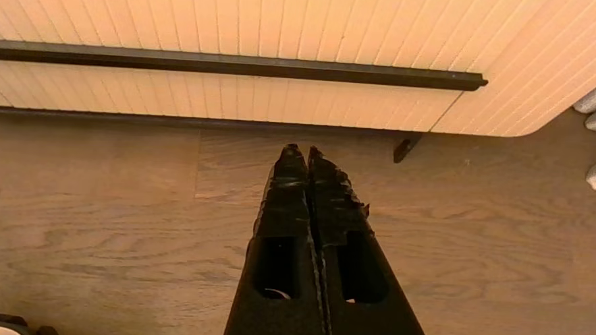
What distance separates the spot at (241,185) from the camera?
0.698 m
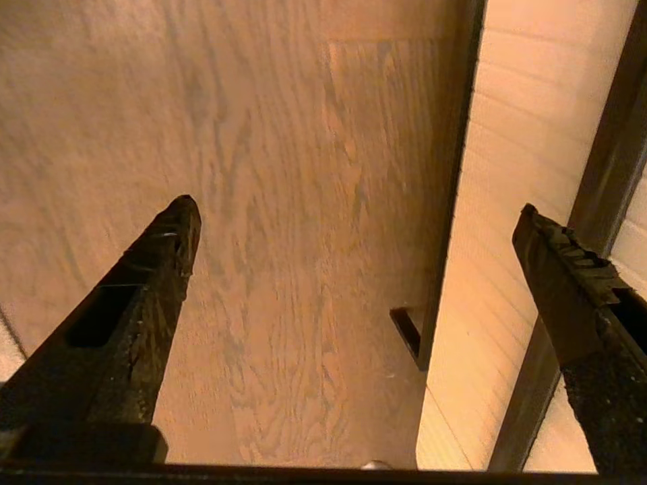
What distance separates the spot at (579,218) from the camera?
0.216 m
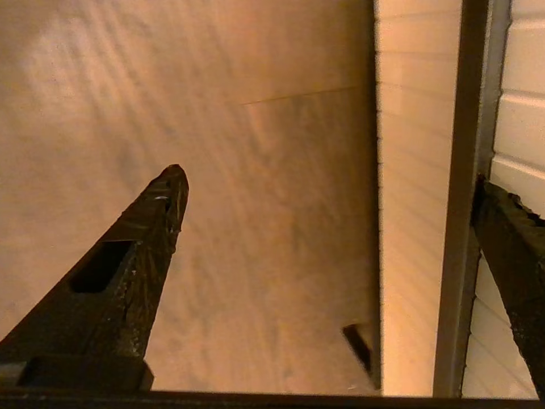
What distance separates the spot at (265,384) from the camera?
0.520 m
